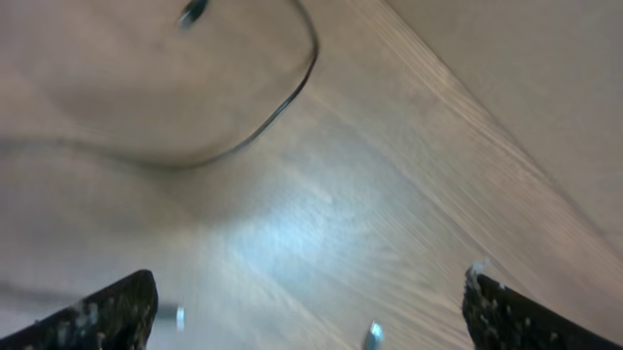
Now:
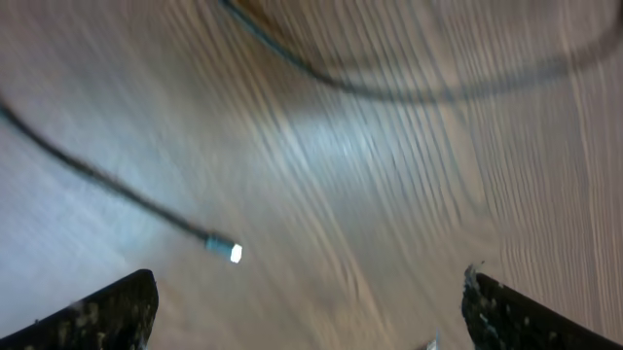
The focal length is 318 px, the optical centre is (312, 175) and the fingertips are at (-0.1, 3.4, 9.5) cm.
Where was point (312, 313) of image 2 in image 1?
[261, 338]
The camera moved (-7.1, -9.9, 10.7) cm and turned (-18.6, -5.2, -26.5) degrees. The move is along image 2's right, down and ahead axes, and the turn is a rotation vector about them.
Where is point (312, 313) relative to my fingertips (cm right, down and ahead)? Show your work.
In image 1: (261, 338)
Lens distortion: small
With the camera's turn undone = (261, 338) rotated by (18.6, 5.2, 26.5) degrees = (255, 196)
Parallax in y = 196 − 313 = -117 px
Pixels from centre = 196 − 175 = 21 px
Depth = (focal length × move down − pixels from centre × move ahead) / parallax = (318 × (-9.9) − 21 × 10.7) / (-117) = (-3148.2 − 224.7) / (-117) = -3372.9 / (-117) = 28.8 cm
Right of the camera = (x − centre x) × depth / focal length = (312 − 312) × 28.8 / 318 = 0.0 cm
Down from the camera = (y − centre y) × depth / focal length = (313 − 175) × 28.8 / 318 = 12.5 cm
From the fingertips = (right, down, depth) − fingertips = (0.0, 12.5, 28.8) − (-0.1, 3.4, 9.5) = (0.1, 9.1, 19.3) cm
Between the fingers? no
